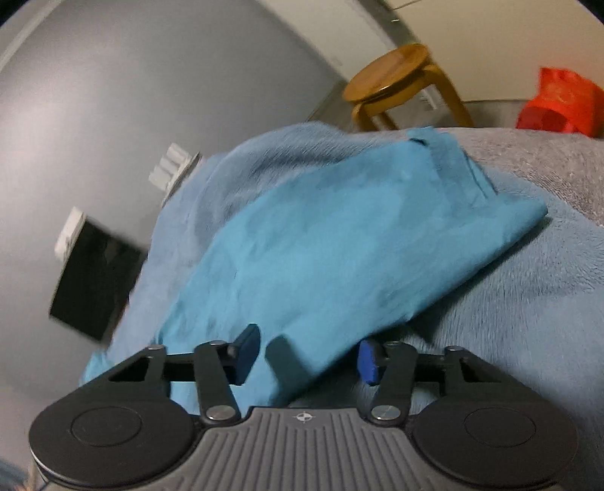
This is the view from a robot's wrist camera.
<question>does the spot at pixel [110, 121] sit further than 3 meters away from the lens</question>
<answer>no</answer>
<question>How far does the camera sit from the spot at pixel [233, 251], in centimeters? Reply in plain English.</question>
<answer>Seen from the camera, the spot at pixel [233, 251] lies at a depth of 25.7 centimeters.</answer>
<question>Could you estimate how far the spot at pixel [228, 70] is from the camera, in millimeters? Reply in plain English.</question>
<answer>The depth of the spot at pixel [228, 70] is 1665 millimeters.</answer>
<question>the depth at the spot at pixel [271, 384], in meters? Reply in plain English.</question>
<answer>From the lens, the spot at pixel [271, 384] is about 0.149 meters away.</answer>
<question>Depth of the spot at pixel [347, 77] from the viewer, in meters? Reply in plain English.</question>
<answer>In this image, the depth of the spot at pixel [347, 77] is roughly 2.063 meters.</answer>
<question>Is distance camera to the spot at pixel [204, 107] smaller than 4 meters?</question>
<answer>yes</answer>
